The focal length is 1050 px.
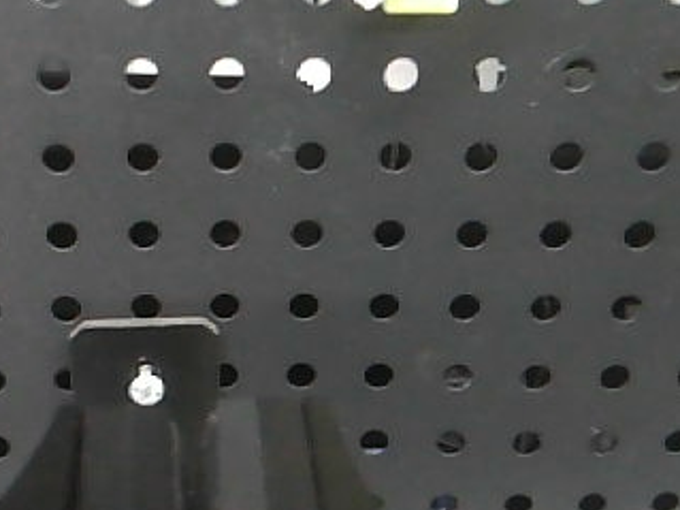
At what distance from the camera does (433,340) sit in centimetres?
21.5

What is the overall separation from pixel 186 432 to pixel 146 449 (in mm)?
121

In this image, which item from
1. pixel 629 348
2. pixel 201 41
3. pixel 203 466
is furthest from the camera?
pixel 629 348

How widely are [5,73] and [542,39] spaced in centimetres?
9.5

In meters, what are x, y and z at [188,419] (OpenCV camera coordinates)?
(-0.030, 0.033, 0.212)

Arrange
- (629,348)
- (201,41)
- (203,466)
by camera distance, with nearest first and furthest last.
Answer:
(203,466) → (201,41) → (629,348)

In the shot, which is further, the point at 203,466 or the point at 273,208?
the point at 273,208

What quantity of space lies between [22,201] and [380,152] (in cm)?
6.7

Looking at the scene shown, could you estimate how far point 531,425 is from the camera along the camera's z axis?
22.6 cm

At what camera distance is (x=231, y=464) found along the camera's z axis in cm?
9.7

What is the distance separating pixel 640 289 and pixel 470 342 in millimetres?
34

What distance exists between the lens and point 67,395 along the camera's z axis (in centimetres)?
21.1

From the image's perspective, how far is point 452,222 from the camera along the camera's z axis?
0.204 m

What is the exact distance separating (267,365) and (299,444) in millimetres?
113

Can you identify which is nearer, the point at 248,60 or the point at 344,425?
the point at 248,60

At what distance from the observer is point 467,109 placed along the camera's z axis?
19.5 cm

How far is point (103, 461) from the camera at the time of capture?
95 mm

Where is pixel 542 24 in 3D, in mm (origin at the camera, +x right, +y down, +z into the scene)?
(35, -41, 190)

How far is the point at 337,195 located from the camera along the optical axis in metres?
0.199

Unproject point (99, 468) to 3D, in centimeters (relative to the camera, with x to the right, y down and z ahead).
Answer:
(-2.2, 1.9, 9.4)

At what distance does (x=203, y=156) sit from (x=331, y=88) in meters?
0.026

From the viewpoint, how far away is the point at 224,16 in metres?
0.182

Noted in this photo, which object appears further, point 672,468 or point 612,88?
point 672,468
